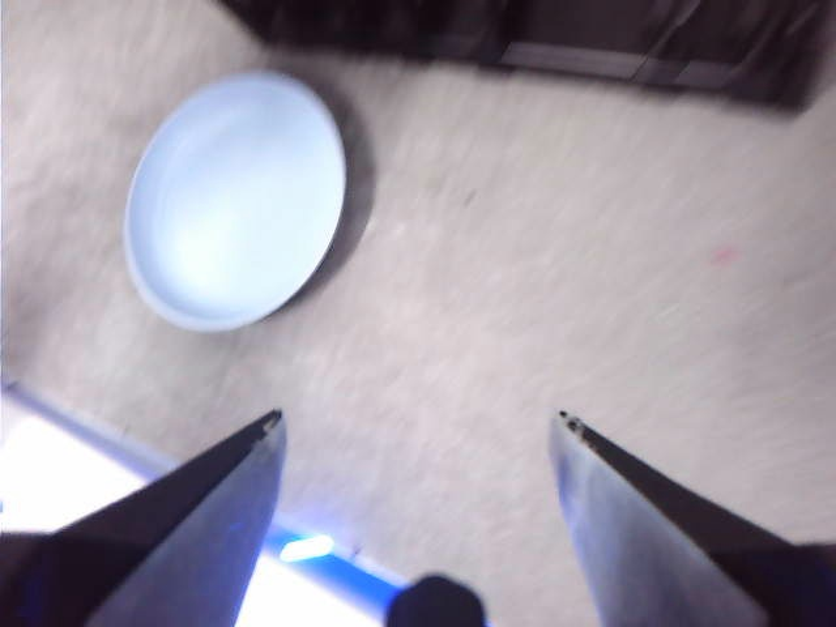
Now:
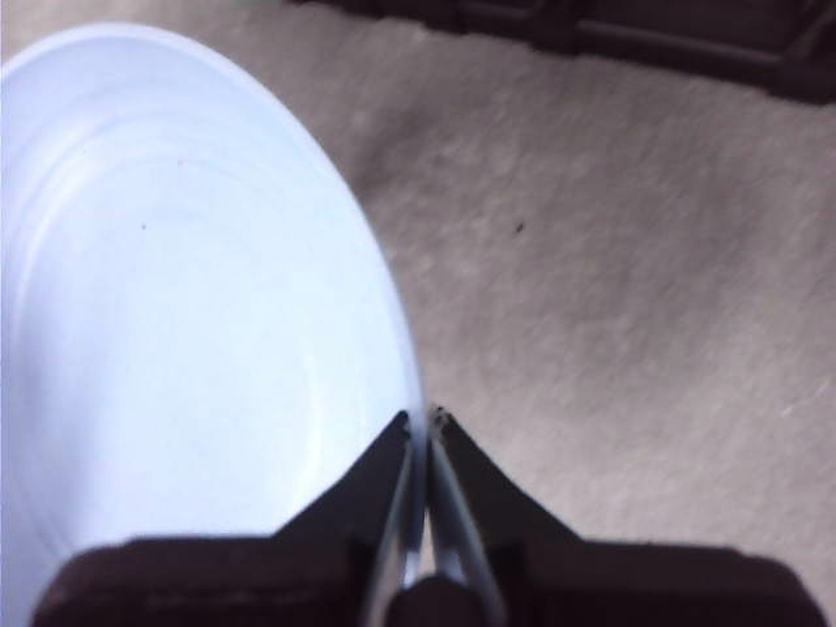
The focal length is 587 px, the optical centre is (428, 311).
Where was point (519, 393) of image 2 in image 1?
[472, 320]
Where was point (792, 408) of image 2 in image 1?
[670, 307]
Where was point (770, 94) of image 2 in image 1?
[639, 95]
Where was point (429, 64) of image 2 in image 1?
[403, 90]
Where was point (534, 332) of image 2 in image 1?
[483, 273]
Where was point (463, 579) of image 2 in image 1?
on the gripper
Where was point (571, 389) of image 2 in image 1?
[511, 313]
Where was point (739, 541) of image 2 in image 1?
[641, 412]
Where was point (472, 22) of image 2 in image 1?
[433, 58]
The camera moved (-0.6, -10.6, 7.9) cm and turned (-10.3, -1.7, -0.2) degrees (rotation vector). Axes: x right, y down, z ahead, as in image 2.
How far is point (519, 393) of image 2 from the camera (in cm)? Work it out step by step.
Same point in image 1: (472, 320)
Lens distortion: small
Corrected for the turn = (472, 320) rotated by (10.3, 1.7, 0.2) degrees = (490, 214)
Disparity in y = 214 - 393 = -179 px
Pixels from centre = 214 - 311 = -97 px
Depth = (focal length * move down - pixels from centre * move ahead) / disparity = (587 * (-10.6) - (-97) * 7.9) / (-179) = (-6222.2 - (-766.3)) / (-179) = -5455.9 / (-179) = 30.5 cm
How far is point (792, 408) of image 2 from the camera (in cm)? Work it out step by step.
Same point in image 1: (670, 307)
Lens distortion: small
Corrected for the turn = (670, 307) rotated by (10.3, 1.7, 0.2) degrees = (695, 200)
Disparity in y = 200 - 408 = -208 px
Pixels from centre = 200 - 311 = -111 px
Depth = (focal length * move down - pixels from centre * move ahead) / disparity = (587 * (-10.6) - (-111) * 7.9) / (-208) = (-6222.2 - (-876.9)) / (-208) = -5345.3 / (-208) = 25.7 cm
